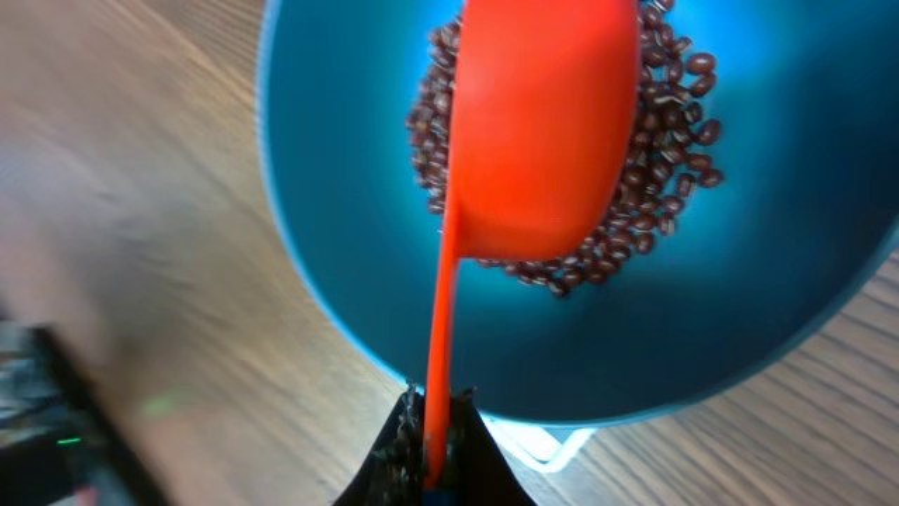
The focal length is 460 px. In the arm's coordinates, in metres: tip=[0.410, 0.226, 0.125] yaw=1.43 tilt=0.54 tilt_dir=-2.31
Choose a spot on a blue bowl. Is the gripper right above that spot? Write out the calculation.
Blue bowl: at (610, 356)
Where the gripper would land: (530, 335)
Gap right in the picture ~ 0.026 m
Gap up in the picture ~ 0.001 m
Picture right, in the arm's axes = (cos(yaw), sin(yaw)) = (cos(1.43), sin(1.43)) = (0.140, 0.990)
Picture up, in the arm's axes = (-sin(yaw), cos(yaw)) = (-0.990, 0.140)
Move = gap right * picture right + gap up * picture up = 0.026 * (0.140, 0.990) + 0.001 * (-0.990, 0.140) = (0.003, 0.026) m
Goal = tip + move = (0.410, 0.226) + (0.003, 0.026) = (0.413, 0.252) m
Length of the move = sqrt(0.003**2 + 0.026**2) = 0.026 m
Lined up (within 0.02 m)? 0.026 >= 0.02, so no
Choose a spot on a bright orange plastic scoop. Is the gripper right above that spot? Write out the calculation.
Bright orange plastic scoop: at (544, 103)
Where the gripper would land: (530, 335)
Gap right in the picture ~ 0.016 m
Gap up in the picture ~ 0.064 m
Picture right, in the arm's axes = (cos(yaw), sin(yaw)) = (cos(1.43), sin(1.43)) = (0.140, 0.990)
Picture up, in the arm's axes = (-sin(yaw), cos(yaw)) = (-0.990, 0.140)
Move = gap right * picture right + gap up * picture up = 0.016 * (0.140, 0.990) + 0.064 * (-0.990, 0.140) = (-0.061, 0.025) m
Goal = tip + move = (0.410, 0.226) + (-0.061, 0.025) = (0.349, 0.251) m
Length of the move = sqrt((-0.061)**2 + 0.025**2) = 0.066 m
Lined up (within 0.02 m)? 0.066 >= 0.02, so no
